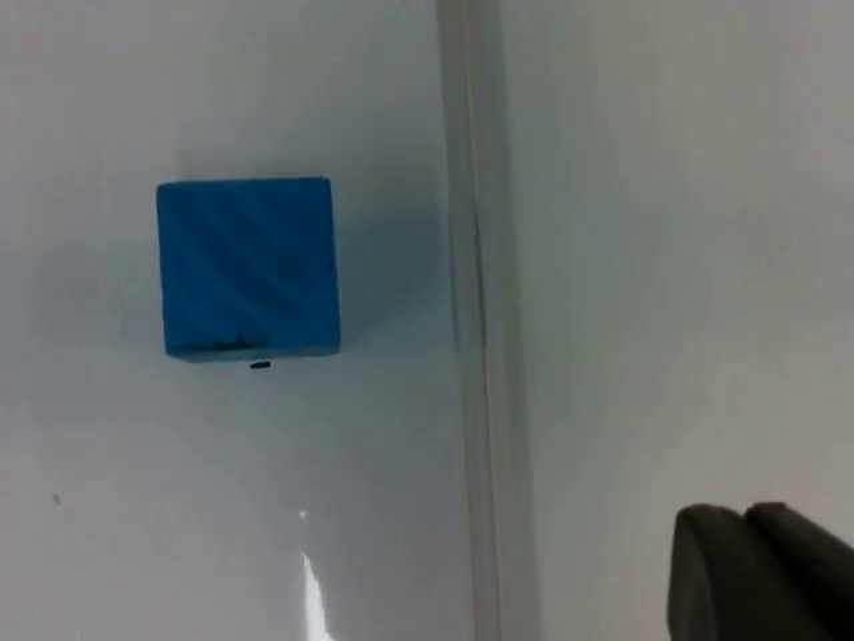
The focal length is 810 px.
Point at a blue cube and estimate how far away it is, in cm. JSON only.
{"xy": [250, 267], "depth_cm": 23.1}
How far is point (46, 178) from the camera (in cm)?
27.8
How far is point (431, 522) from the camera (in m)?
0.28
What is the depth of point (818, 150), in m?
0.31
